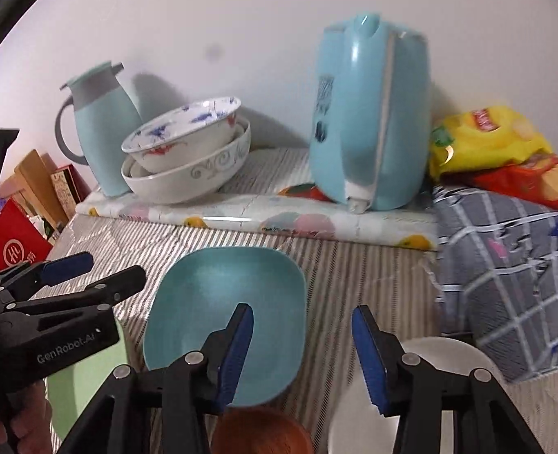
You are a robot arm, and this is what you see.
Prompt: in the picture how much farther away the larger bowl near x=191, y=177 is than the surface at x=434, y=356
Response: around 14.7 cm

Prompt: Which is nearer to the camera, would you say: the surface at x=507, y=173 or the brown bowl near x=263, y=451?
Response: the brown bowl near x=263, y=451

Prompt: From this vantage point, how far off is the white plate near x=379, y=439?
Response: around 12.0 cm

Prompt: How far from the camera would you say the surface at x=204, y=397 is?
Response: around 6.1 cm

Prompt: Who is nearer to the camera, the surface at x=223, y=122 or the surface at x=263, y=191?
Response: the surface at x=223, y=122

